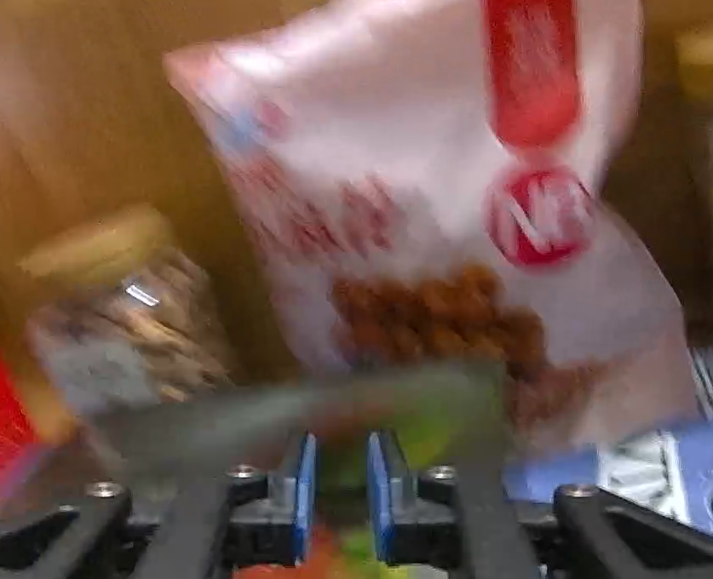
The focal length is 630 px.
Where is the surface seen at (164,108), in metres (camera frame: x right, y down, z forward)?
(-0.092, -0.088, 0.289)

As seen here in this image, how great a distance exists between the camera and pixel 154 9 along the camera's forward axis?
0.877ft

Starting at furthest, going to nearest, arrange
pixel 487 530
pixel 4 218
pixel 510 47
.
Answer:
1. pixel 4 218
2. pixel 510 47
3. pixel 487 530

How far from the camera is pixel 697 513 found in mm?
194

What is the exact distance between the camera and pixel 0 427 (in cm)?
38.2

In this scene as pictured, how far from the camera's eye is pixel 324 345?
254 mm

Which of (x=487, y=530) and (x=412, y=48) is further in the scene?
(x=412, y=48)

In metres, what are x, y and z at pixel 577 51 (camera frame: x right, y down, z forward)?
(0.070, -0.075, 0.181)

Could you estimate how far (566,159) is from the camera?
0.628ft

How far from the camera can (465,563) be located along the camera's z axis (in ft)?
0.236

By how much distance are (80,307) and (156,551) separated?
0.230 meters

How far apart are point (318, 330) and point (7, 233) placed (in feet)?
0.813

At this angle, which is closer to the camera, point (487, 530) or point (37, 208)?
point (487, 530)

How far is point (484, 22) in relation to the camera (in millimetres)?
185

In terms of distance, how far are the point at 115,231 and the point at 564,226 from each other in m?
0.207

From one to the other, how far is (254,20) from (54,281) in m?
0.152

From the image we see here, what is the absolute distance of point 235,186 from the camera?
0.253 metres

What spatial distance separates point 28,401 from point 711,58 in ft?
1.492

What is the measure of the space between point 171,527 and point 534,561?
0.153 feet

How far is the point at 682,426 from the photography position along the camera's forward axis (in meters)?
0.237

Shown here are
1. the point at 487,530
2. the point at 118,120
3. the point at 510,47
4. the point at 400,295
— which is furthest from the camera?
the point at 118,120

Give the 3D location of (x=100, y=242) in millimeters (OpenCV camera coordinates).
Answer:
(-121, -23, 285)

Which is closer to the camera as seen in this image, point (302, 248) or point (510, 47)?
point (510, 47)
